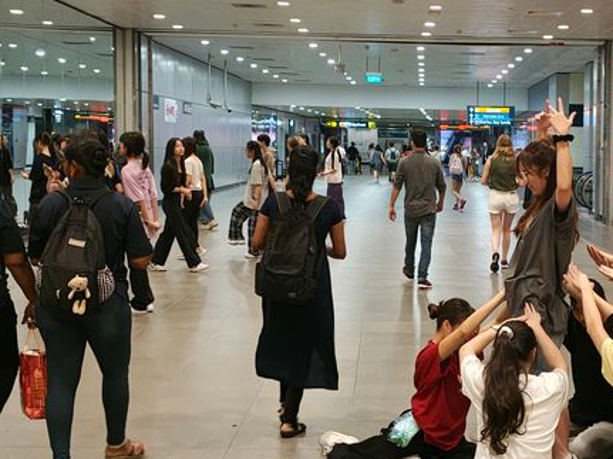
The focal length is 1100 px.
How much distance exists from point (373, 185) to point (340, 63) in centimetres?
1378

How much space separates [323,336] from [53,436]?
1.51m

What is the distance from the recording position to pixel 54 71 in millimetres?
21762

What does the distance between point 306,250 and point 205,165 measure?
1593 cm

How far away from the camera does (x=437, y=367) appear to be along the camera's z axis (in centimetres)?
507

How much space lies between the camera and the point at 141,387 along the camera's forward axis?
750 cm

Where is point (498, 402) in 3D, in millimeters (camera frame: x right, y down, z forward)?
(717, 648, 4051)

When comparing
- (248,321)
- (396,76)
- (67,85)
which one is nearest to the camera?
(248,321)

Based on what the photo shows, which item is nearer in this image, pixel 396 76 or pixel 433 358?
pixel 433 358

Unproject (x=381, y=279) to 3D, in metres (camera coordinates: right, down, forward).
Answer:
(0.92, 0.60, 13.30)

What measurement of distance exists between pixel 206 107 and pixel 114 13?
10.9 meters

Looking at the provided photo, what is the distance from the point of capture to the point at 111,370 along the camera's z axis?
5.40 m

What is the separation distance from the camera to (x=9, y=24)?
19002 mm

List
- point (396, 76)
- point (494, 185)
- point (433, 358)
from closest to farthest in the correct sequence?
point (433, 358) → point (494, 185) → point (396, 76)

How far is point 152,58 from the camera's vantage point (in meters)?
25.7

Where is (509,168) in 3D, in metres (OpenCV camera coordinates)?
(2.54, -0.77, 13.61)

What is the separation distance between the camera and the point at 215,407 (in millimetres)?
6874

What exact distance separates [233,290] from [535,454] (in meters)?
8.41

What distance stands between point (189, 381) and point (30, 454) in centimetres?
186

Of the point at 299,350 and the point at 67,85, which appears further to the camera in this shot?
the point at 67,85

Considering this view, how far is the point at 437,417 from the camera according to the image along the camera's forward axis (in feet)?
16.9

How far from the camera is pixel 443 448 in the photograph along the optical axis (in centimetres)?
524

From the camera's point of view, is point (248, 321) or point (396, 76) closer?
point (248, 321)
